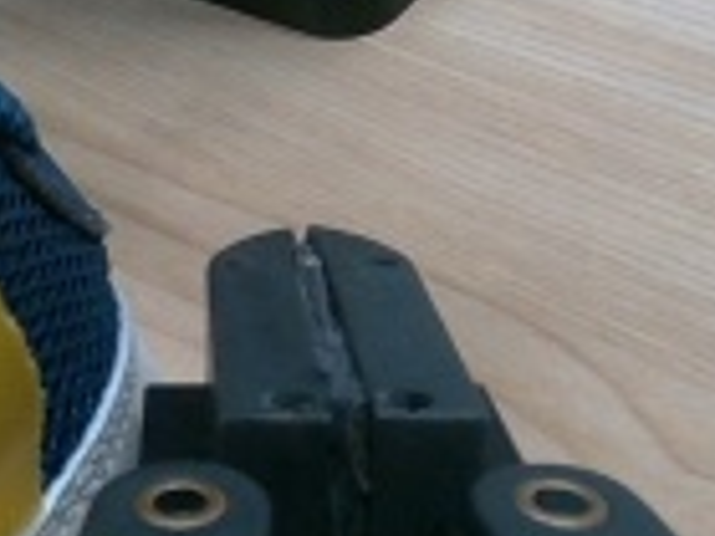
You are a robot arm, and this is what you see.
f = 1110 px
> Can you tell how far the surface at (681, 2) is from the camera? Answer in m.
Roughly 0.234 metres
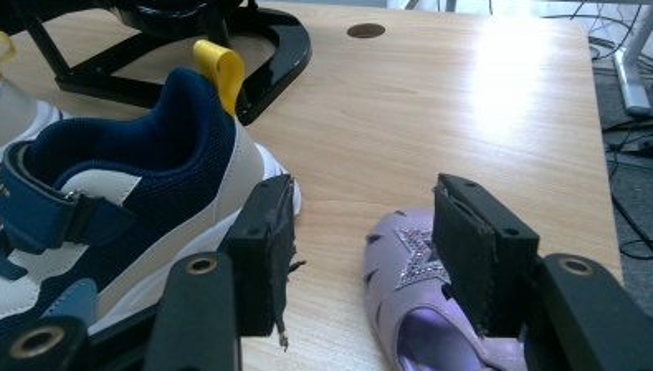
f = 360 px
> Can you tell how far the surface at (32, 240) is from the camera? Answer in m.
Roughly 0.138 metres
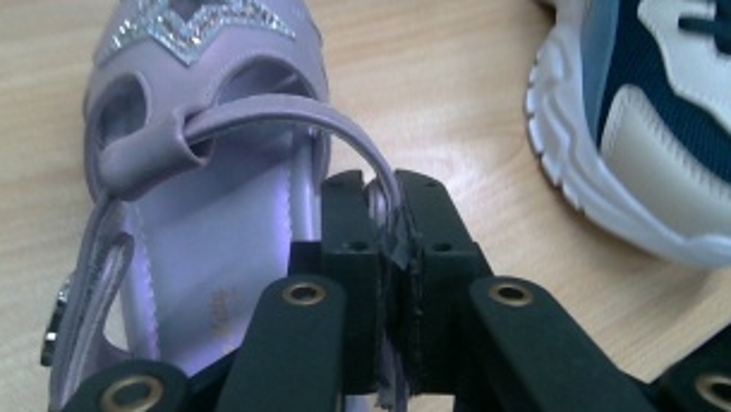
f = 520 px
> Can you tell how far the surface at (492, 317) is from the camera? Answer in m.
Roughly 0.072 metres
